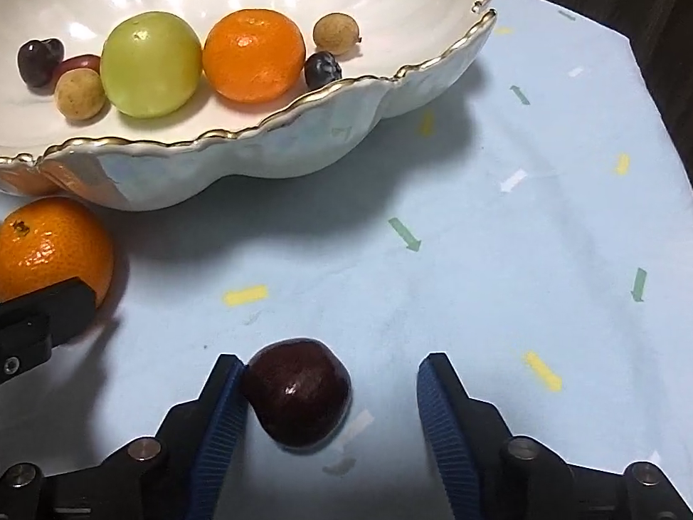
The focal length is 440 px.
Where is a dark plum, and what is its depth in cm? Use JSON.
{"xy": [299, 395], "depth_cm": 10.6}
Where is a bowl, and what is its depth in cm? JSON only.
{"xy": [252, 166], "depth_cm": 12.2}
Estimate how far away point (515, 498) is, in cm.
6.5
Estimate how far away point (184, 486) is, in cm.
7.0
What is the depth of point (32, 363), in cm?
9.9
